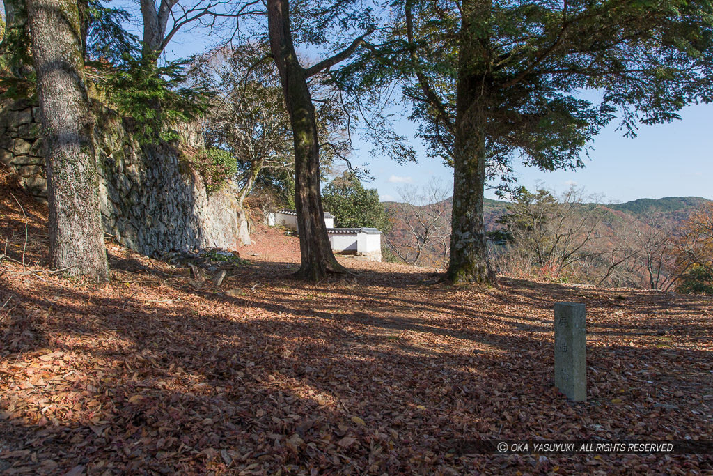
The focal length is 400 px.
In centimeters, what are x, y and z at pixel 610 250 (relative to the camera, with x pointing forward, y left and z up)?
(2128, -1340, -66)

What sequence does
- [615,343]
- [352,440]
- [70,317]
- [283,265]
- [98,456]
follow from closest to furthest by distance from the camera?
[98,456] < [352,440] < [70,317] < [615,343] < [283,265]

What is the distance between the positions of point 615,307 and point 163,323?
23.8ft

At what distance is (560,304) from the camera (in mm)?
3594

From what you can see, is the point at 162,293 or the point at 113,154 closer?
the point at 162,293

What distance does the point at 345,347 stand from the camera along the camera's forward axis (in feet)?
14.8

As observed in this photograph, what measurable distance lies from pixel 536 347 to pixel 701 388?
5.07ft

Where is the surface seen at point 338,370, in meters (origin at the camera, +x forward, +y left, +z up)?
(3.78, 0.17, -1.24)

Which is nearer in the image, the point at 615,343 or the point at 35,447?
the point at 35,447

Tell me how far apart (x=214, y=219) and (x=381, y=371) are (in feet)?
38.3

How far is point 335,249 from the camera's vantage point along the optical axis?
23172 mm

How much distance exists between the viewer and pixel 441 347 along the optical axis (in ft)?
15.7

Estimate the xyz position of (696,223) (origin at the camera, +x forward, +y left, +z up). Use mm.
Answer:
(20469, -17276, 743)

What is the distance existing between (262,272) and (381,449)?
7279mm

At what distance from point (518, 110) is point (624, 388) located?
21.7 ft

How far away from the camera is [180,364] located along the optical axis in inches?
133

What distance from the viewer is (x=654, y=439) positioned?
277cm

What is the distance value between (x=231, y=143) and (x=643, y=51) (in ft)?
56.0

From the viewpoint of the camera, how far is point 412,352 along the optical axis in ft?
14.9

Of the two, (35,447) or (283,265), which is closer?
(35,447)

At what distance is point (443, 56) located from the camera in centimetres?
783

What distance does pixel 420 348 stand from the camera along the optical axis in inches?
185

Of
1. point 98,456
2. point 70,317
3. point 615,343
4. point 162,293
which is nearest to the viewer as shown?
point 98,456
